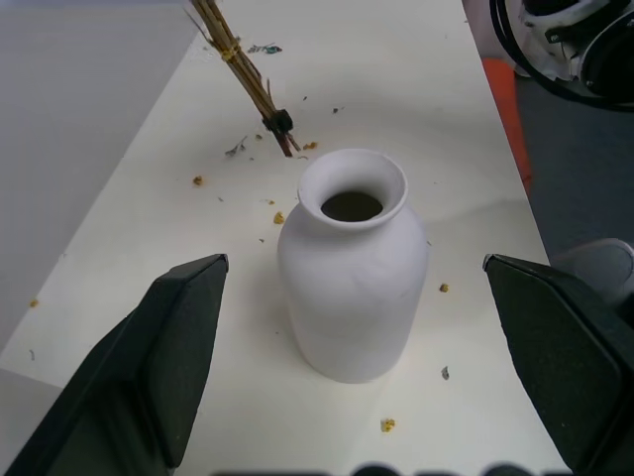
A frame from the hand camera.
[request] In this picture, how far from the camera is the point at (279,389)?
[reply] Approximately 0.243 metres.
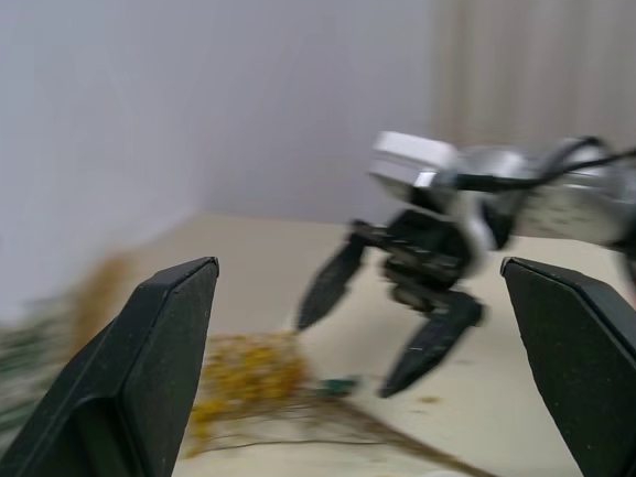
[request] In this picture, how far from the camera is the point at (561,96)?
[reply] Approximately 0.976 metres.
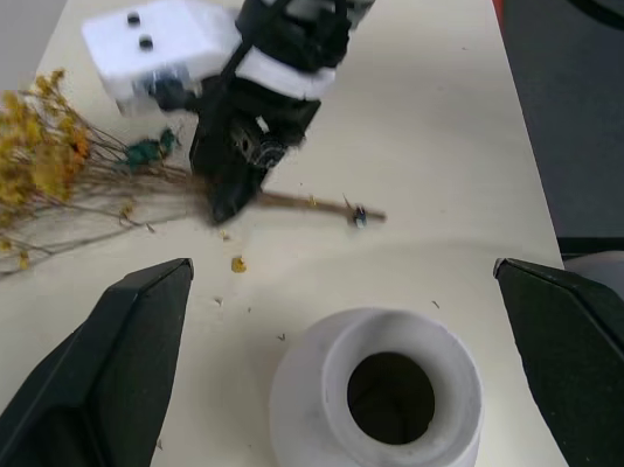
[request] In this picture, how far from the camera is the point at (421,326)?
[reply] Approximately 0.136 metres.
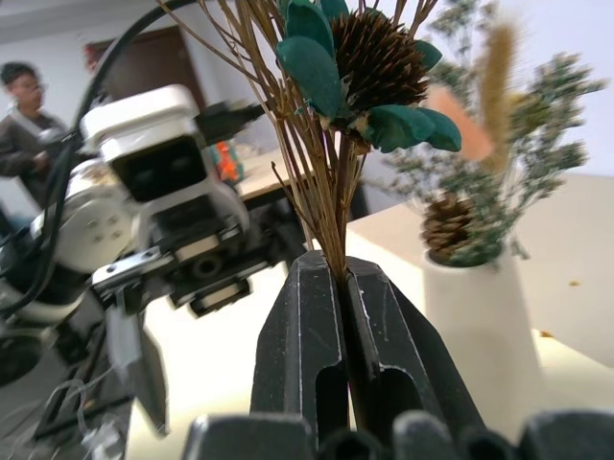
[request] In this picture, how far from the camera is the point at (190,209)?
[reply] Approximately 0.198 metres.
